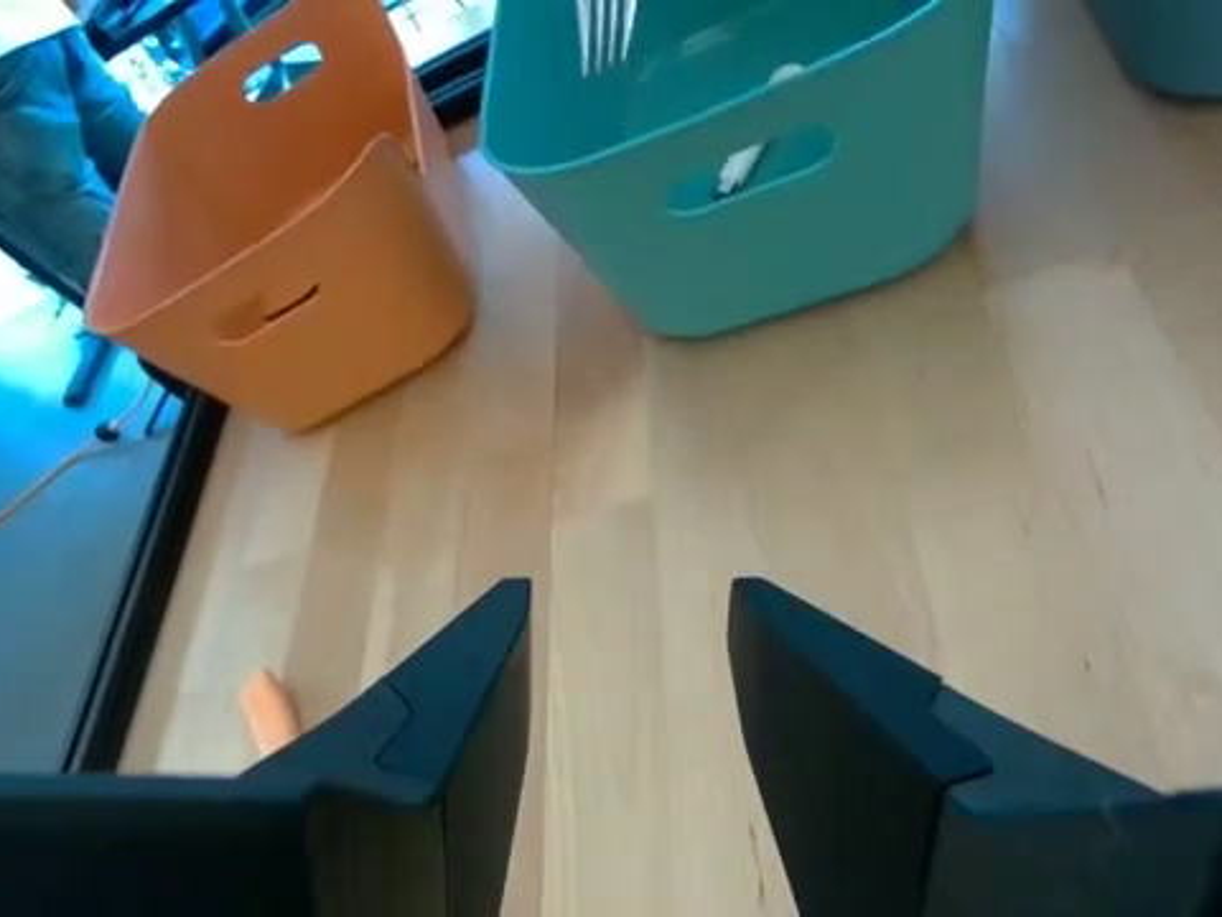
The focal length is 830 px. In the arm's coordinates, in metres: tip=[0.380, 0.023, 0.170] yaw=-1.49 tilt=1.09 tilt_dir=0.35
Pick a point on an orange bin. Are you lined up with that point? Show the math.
Orange bin: at (281, 284)
Where the gripper would land, going straight down: (876, 889)
Gap right in the image ≈ -0.195 m
Gap up in the image ≈ 0.260 m
Image right, in the arm's axes = (cos(yaw), sin(yaw)) = (cos(-1.49), sin(-1.49)) = (0.081, -0.997)
Image up, in the arm's axes = (-sin(yaw), cos(yaw)) = (0.997, 0.081)
Move = gap right × image right + gap up × image up = -0.195 × (0.081, -0.997) + 0.260 × (0.997, 0.081) = (0.243, 0.215) m
New position = tip + move = (0.380, 0.023) + (0.243, 0.215) = (0.623, 0.238) m
Distance to move = √(0.243² + 0.215²) = 0.324 m
Lined up (within 0.02 m)? 0.324 ≥ 0.02, so no
